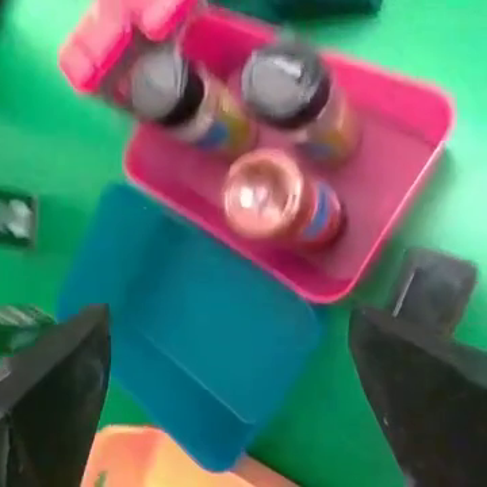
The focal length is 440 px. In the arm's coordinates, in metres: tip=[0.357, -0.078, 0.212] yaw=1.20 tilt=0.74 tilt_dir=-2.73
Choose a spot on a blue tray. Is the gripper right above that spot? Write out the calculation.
Blue tray: at (218, 332)
Spot straight below the gripper: (383, 312)
Error right in the image ≈ -0.121 m
Error up in the image ≈ -0.016 m
Image right, in the arm's axes = (cos(yaw), sin(yaw)) = (cos(1.20), sin(1.20)) = (0.362, 0.932)
Image up, in the arm's axes = (-sin(yaw), cos(yaw)) = (-0.932, 0.362)
Move = error right · image right + error up · image up = -0.121 · (0.362, 0.932) + (-0.016) · (-0.932, 0.362) = (-0.029, -0.119) m
New position = tip + move = (0.357, -0.078) + (-0.029, -0.119) = (0.328, -0.197) m
Length of the move = √((-0.029)² + (-0.119)²) = 0.122 m
Lined up (within 0.02 m)? 0.122 ≥ 0.02, so no
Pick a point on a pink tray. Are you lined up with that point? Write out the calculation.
Pink tray: at (405, 108)
Spot straight below the gripper: (383, 312)
Error right in the image ≈ 0.025 m
Error up in the image ≈ 0.120 m
Image right, in the arm's axes = (cos(yaw), sin(yaw)) = (cos(1.20), sin(1.20)) = (0.362, 0.932)
Image up, in the arm's axes = (-sin(yaw), cos(yaw)) = (-0.932, 0.362)
Move = error right · image right + error up · image up = 0.025 · (0.362, 0.932) + 0.120 · (-0.932, 0.362) = (-0.103, 0.067) m
New position = tip + move = (0.357, -0.078) + (-0.103, 0.067) = (0.254, -0.011) m
Length of the move = √((-0.103)² + 0.067²) = 0.123 m
Lined up (within 0.02 m)? 0.123 ≥ 0.02, so no
